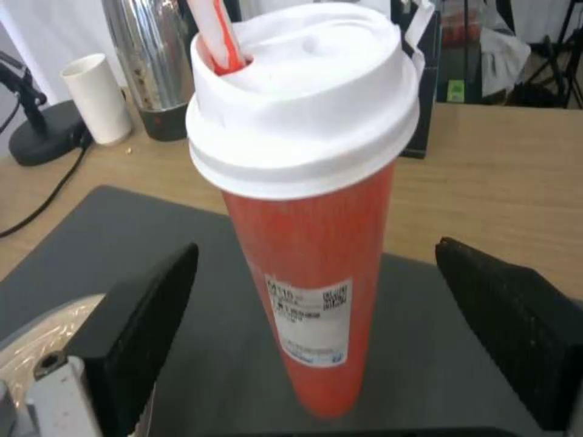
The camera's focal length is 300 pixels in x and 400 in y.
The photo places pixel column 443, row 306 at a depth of 251 mm.
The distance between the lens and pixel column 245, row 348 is 256 mm.
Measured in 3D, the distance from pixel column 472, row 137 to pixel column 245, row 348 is 345 mm.
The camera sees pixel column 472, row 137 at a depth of 381 mm.
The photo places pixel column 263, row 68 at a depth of 98 mm.
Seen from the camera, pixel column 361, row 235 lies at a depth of 111 mm.
